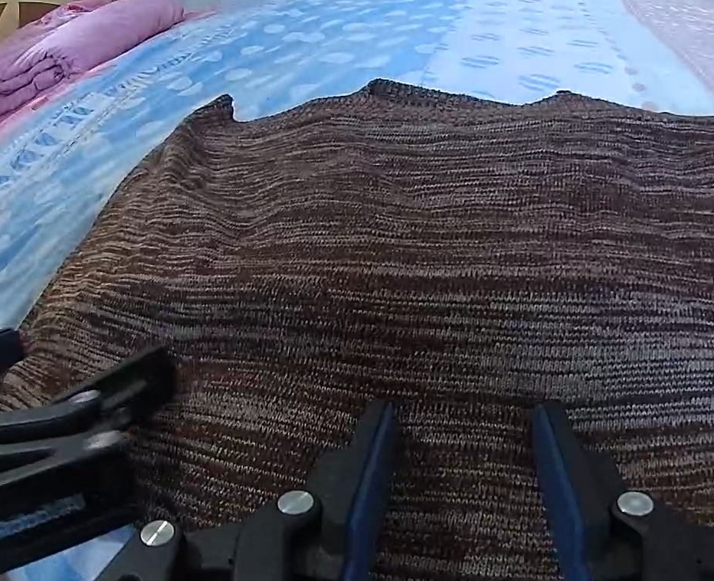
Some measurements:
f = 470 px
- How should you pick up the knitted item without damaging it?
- Pinch a fold of the fabric gently and lift slowly so the knit doesn't snag or stretch.
- Identify whichever of the point at column 210, row 552 and the brown striped knit sweater at column 495, row 264 lies farther from the camera.
- That would be the brown striped knit sweater at column 495, row 264.
- The point at column 308, row 241 vs the point at column 581, row 276, which is nearer the lens?
- Going with the point at column 581, row 276.
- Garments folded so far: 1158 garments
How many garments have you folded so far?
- I have folded 1158 garments so far.
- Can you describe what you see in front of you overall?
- A brown, streaky knitted garment or cloth is spread out over a blue and white patterned sheet. Dark gripper fingers reach in from the bottom of the view, with another dark jointed part at the left, and some pink fabric is bunched up in the top left corner.
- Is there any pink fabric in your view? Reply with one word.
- Yes
